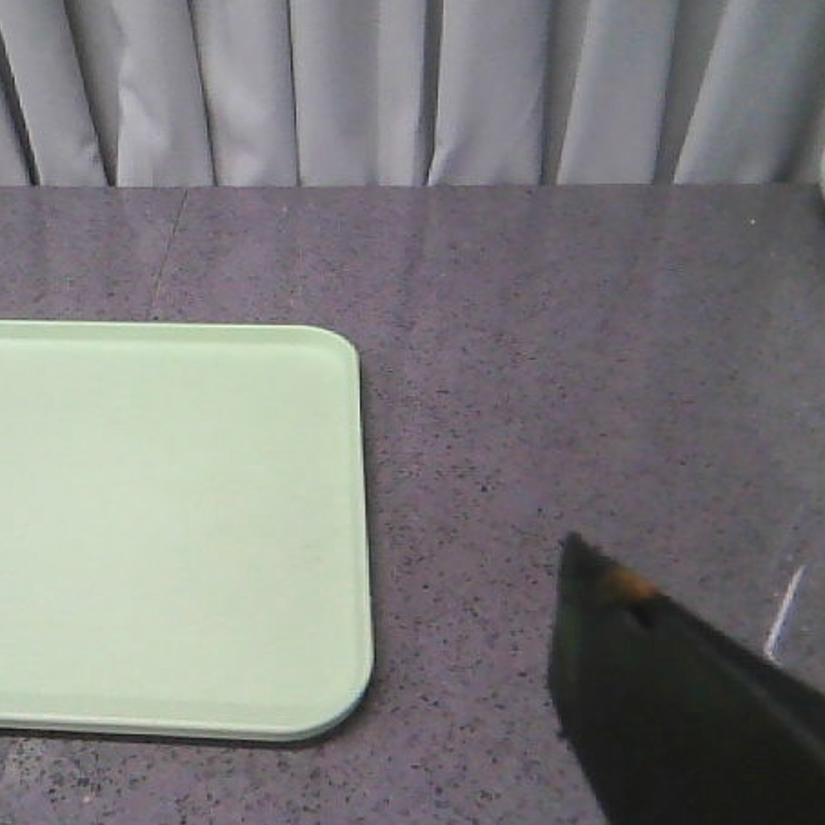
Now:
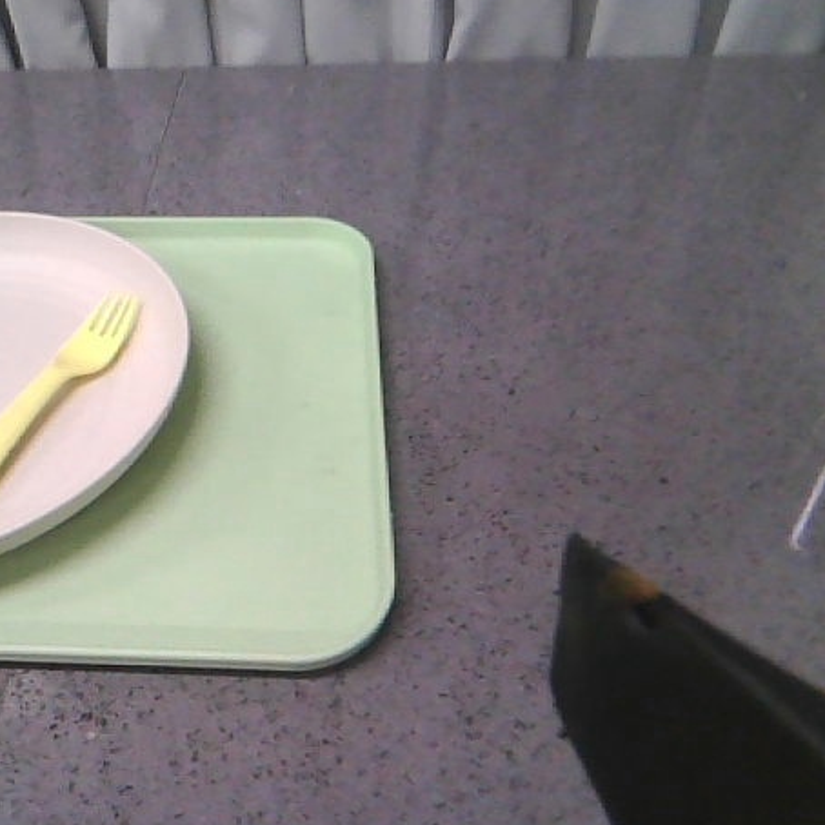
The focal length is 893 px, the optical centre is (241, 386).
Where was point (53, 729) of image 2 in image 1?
[51, 793]
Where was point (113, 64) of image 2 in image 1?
[122, 182]
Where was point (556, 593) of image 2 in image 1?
[522, 672]
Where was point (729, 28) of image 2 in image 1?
[686, 159]
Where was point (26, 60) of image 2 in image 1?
[42, 178]
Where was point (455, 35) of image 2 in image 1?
[435, 162]
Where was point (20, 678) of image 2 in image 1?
[22, 746]
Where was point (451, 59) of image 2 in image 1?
[432, 184]
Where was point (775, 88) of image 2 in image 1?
[728, 215]
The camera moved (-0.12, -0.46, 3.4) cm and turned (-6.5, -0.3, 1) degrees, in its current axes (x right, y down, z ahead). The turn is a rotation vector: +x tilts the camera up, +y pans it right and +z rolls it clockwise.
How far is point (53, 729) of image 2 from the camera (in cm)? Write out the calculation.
Match in image 1: (51, 793)
Lens distortion: small
Without the rotation = (51, 793) rotated by (6.5, 0.3, -1) degrees = (70, 679)
Disparity in y = 679 - 729 = -50 px
Pixels from centre = 679 - 386 = 293 px
Depth = (focal length * move down - pixels from centre * move ahead) / disparity = (893 * (-0.46) - 293 * 3.4) / (-50) = (-410.78 - 996.2) / (-50) = -1406.98 / (-50) = 28.1 cm
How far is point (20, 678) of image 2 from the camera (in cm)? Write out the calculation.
Match in image 1: (22, 746)
Lens distortion: small
Without the rotation = (22, 746) rotated by (6.5, 0.3, -1) degrees = (40, 636)
Disparity in y = 636 - 678 = -42 px
Pixels from centre = 636 - 386 = 250 px
Depth = (focal length * move down - pixels from centre * move ahead) / disparity = (893 * (-0.46) - 250 * 3.4) / (-42) = (-410.78 - 850) / (-42) = -1260.78 / (-42) = 30.0 cm
